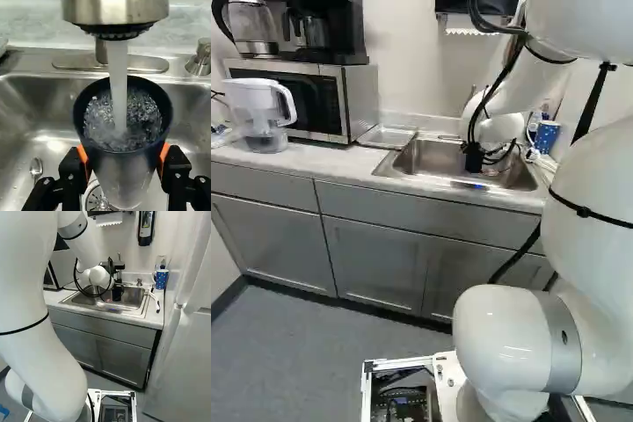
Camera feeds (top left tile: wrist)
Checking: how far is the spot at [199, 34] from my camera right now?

about 31.2 cm

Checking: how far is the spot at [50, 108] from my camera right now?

about 39.4 cm

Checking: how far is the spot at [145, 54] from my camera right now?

about 34.5 cm

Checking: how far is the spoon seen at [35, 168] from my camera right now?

about 39.7 cm

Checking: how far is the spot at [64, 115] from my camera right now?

about 40.7 cm

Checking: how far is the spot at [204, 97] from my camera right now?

about 27.1 cm

